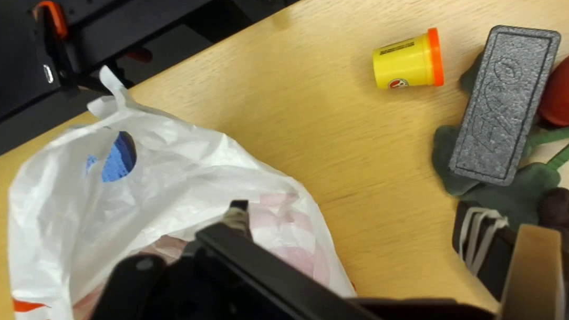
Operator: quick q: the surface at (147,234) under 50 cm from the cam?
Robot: yes
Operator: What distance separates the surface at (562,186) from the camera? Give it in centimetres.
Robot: 35 cm from the camera.
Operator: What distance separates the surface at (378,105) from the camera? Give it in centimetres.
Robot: About 39 cm.
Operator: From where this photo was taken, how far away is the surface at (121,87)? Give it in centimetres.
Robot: 30 cm, roughly.
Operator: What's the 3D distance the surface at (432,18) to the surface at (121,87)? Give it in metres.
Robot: Somewhere around 0.29 m.
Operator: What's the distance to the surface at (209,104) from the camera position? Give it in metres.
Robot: 0.43 m.
